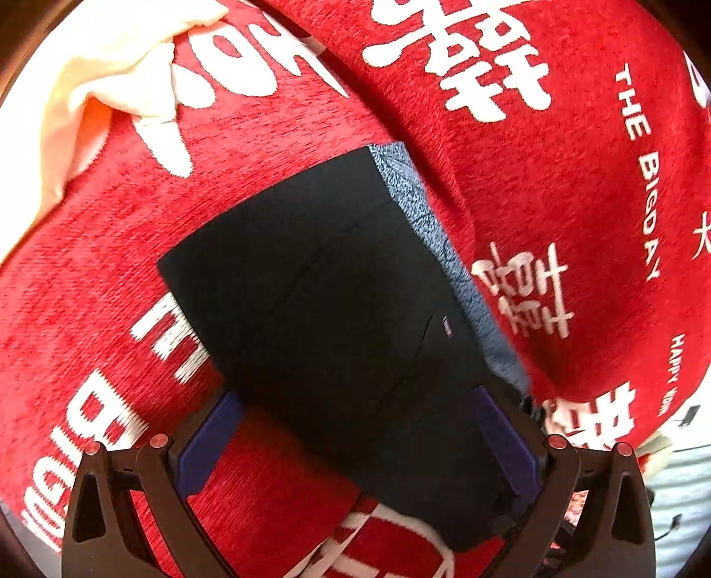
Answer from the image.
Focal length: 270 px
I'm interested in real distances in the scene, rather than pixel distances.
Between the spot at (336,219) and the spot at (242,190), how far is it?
54 mm
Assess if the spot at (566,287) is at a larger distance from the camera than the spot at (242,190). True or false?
true
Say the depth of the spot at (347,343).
139 mm
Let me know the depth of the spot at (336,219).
138 mm
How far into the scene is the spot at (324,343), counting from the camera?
131 mm
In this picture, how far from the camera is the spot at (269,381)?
113 mm
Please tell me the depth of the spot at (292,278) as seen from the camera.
122 mm
